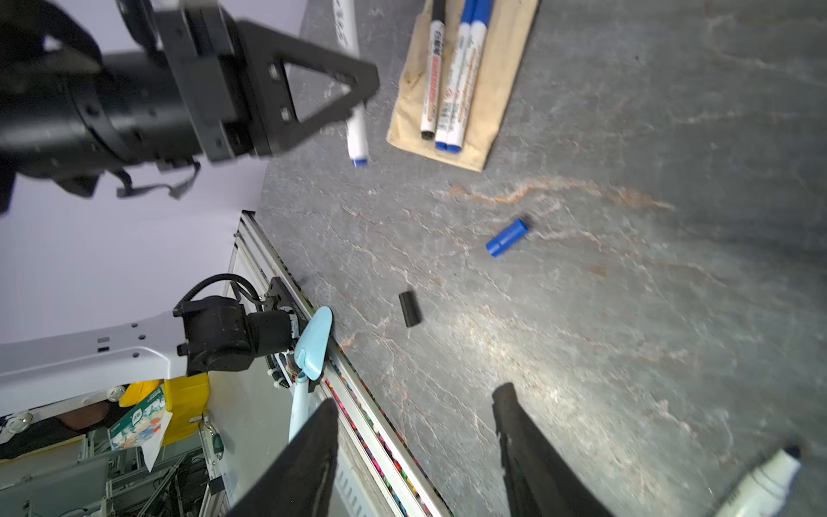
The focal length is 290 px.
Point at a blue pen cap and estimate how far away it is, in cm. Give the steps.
Location: (512, 234)
Edges: (489, 252), (525, 223)
Size in pixels = √((525 − 489)² + (252 − 223)²) = 46 px
Real size ≈ 3.5 cm
Depth = focal length × real size / size in pixels = 290 × 3.5 / 46 = 22.1 cm
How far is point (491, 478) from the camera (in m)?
0.246
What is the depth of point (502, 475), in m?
0.240
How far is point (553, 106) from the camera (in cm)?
22.6
